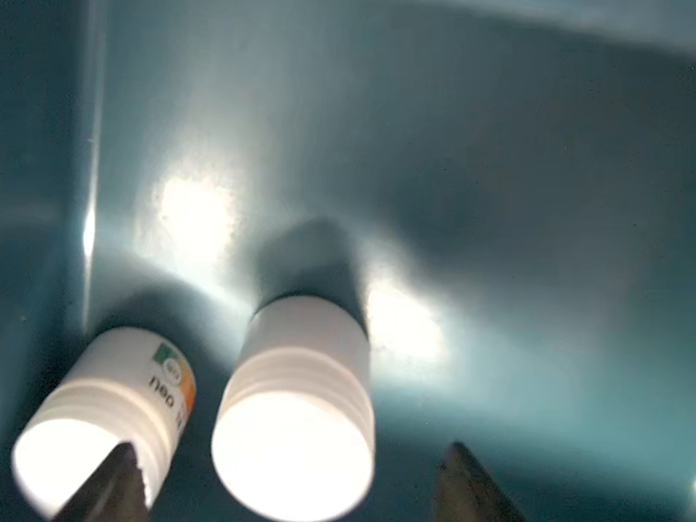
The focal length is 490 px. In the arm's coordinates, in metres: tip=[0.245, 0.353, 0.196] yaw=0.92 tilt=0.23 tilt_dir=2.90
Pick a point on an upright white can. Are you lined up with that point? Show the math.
Upright white can: pixel (293, 415)
Going straight down, the gripper lands at: (288, 444)
Error right in the picture: about 0.001 m
Error up in the picture: about 0.007 m
Picture right, in the arm's axes = (cos(yaw), sin(yaw)) = (cos(0.92), sin(0.92)) = (0.606, 0.796)
Picture up, in the arm's axes = (-sin(yaw), cos(yaw)) = (-0.796, 0.606)
Move = error right * picture right + error up * picture up = 0.001 * (0.606, 0.796) + 0.007 * (-0.796, 0.606) = (-0.005, 0.005) m
Target = tip + move = (0.245, 0.353) + (-0.005, 0.005) = (0.240, 0.358) m
Length of the move = sqrt((-0.005)^2 + 0.005^2) = 0.007 m
Lined up (within 0.02 m)? 0.007 < 0.02, so yes
